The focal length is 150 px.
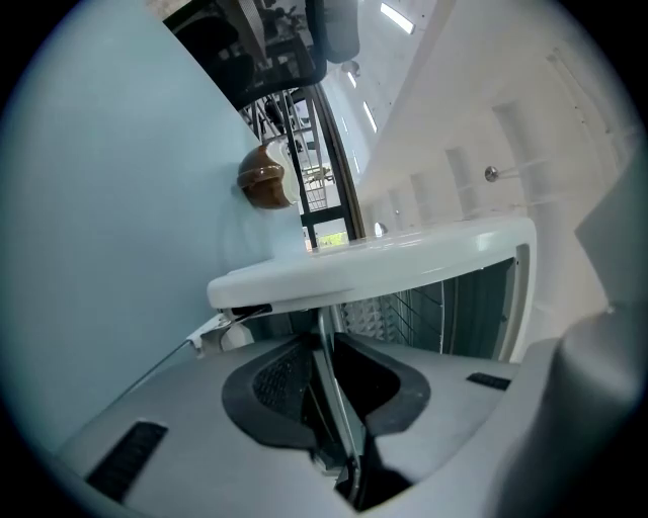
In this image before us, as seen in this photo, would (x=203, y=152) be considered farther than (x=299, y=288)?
Yes

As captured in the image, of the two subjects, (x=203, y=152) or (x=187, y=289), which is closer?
(x=187, y=289)

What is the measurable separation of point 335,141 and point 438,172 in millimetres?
3606

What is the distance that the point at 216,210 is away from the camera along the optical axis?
138 mm

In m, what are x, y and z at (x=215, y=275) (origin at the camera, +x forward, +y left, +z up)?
(0.124, 0.098, -0.015)

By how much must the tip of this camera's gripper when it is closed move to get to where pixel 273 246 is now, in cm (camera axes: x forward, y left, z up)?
(17.1, 9.9, 7.9)

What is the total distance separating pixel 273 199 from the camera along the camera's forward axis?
0.656ft

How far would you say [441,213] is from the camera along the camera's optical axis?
303.9 centimetres

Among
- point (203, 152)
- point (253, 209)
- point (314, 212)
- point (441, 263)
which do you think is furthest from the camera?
point (314, 212)

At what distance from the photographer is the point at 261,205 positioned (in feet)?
0.698

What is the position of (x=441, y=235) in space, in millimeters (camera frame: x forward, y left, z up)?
(75, -69, 14)

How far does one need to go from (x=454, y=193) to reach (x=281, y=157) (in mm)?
3919

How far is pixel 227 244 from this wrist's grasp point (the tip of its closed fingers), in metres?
0.137

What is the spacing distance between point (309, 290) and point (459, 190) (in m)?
3.912

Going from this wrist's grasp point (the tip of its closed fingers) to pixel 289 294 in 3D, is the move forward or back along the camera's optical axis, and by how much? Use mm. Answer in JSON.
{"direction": "back", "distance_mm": 27}

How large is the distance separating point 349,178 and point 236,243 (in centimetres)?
64.6

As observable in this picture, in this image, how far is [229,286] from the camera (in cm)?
8.3

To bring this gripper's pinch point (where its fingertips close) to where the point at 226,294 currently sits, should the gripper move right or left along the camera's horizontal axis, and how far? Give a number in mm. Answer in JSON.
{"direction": "left", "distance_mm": 67}

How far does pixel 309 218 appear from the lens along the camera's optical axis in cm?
70.8

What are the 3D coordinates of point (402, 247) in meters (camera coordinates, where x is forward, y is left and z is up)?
(0.075, -0.042, 0.007)

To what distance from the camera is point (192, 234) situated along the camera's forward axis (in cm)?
10.4

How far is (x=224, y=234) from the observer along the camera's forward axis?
5.78 inches

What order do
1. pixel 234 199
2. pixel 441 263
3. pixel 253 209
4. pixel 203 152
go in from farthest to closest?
pixel 253 209 → pixel 234 199 → pixel 203 152 → pixel 441 263

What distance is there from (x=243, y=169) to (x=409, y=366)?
0.858ft

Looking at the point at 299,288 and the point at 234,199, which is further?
the point at 234,199

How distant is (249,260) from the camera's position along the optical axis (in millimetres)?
190

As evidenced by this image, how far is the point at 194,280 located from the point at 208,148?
0.484ft
